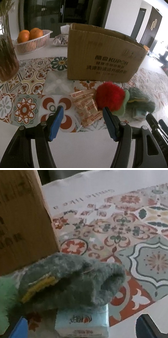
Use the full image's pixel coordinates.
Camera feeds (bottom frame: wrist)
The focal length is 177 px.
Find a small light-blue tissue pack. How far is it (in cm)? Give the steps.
Location: (83, 322)
Edge pixels: (54, 322), (108, 321)
Apparent size = √((108 − 54)² + (322 − 321)²) = 54 px
Real size ≈ 5.3 cm
Depth = focal length × real size ÷ apparent size = 177 × 5.3 ÷ 54 = 17.4 cm
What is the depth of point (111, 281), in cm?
16.5
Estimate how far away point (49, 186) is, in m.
0.572
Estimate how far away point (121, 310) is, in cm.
19.4
